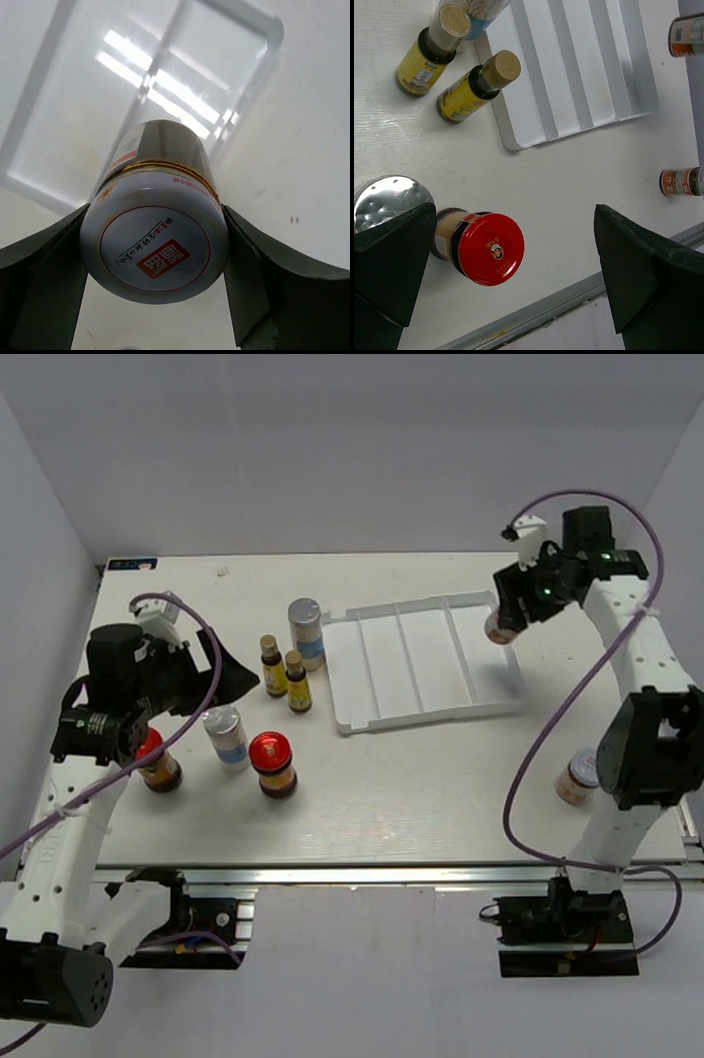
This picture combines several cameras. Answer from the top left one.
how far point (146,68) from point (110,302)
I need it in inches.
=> 10.8 inches.
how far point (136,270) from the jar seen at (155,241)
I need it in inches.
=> 0.7 inches.
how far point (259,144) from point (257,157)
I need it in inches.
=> 0.5 inches.
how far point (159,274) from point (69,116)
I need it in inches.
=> 9.4 inches.
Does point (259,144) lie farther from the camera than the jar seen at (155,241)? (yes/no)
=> Yes.
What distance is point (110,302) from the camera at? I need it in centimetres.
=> 34.4 centimetres.
